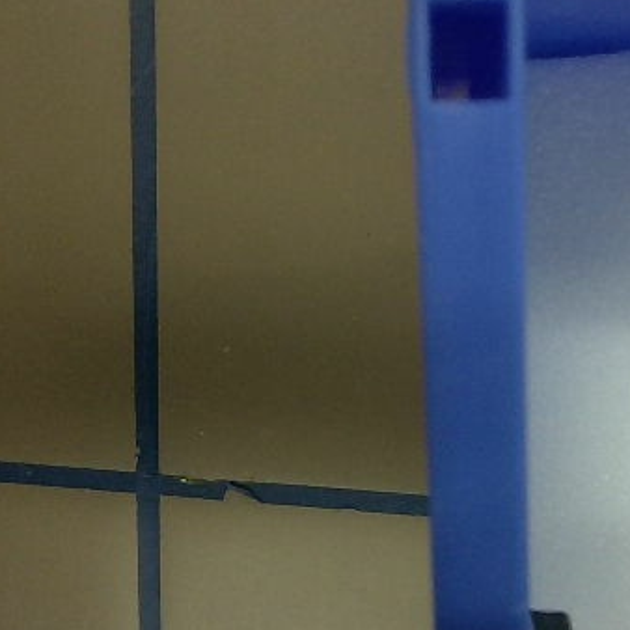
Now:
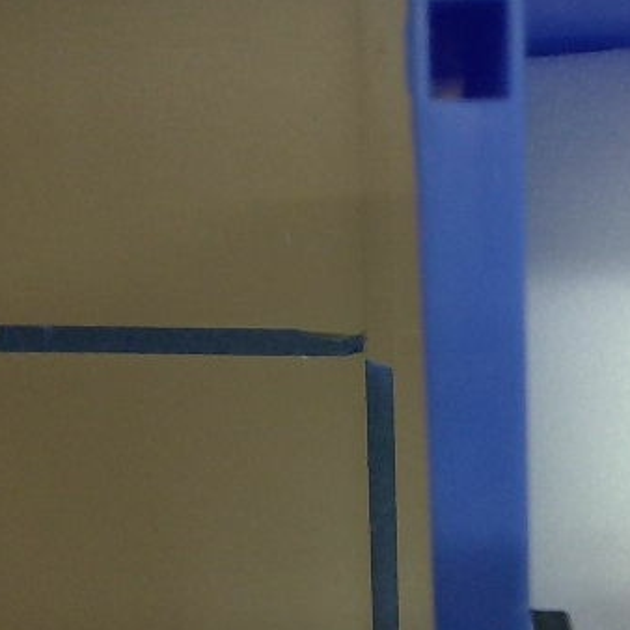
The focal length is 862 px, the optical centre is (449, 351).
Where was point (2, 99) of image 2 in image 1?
out of view
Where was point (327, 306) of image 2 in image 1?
out of view
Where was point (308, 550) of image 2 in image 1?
[73, 113]
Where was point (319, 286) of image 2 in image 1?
out of view
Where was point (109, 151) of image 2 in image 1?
out of view
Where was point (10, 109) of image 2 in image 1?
out of view
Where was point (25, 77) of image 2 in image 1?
out of view
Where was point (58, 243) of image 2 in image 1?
out of view
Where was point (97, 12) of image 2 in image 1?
out of view
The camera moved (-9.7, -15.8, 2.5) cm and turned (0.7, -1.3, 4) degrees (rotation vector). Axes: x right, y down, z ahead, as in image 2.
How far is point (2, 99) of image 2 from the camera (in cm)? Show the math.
Same point in image 1: out of view, so can't triangulate
Depth ≈ 29.9 cm
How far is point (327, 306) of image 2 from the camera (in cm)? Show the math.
Same point in image 1: out of view, so can't triangulate
Depth ≈ 31.0 cm
